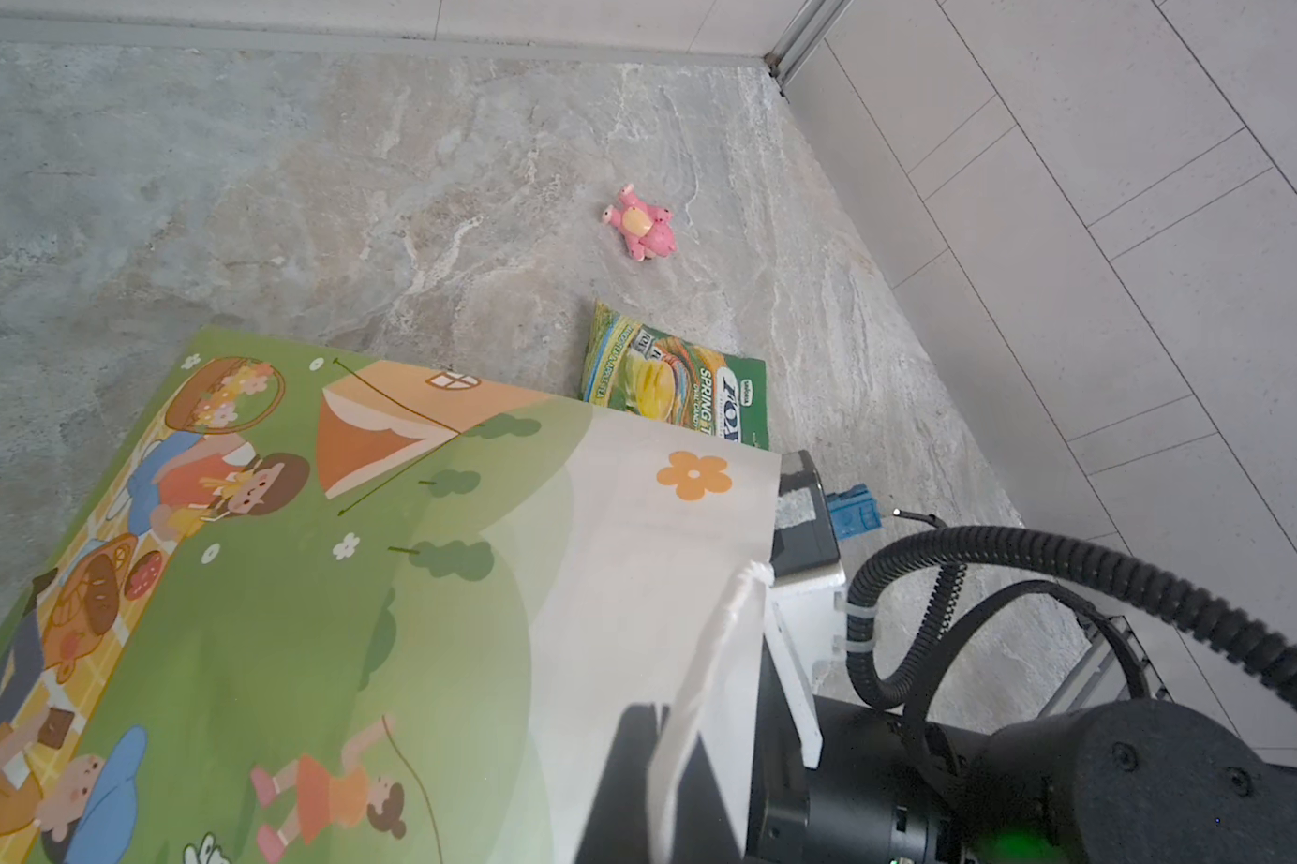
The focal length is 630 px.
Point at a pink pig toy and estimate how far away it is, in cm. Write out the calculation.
Location: (643, 224)
Endpoints: (612, 206), (674, 250)
Size in the image = √((674 − 612)² + (250 − 206)²) = 76 px
Real size ≈ 6.5 cm
Depth = focal length × real size ÷ size in the image = 630 × 6.5 ÷ 76 = 53.9 cm
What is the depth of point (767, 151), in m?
0.702
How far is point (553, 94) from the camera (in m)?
0.579
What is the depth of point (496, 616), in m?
0.175
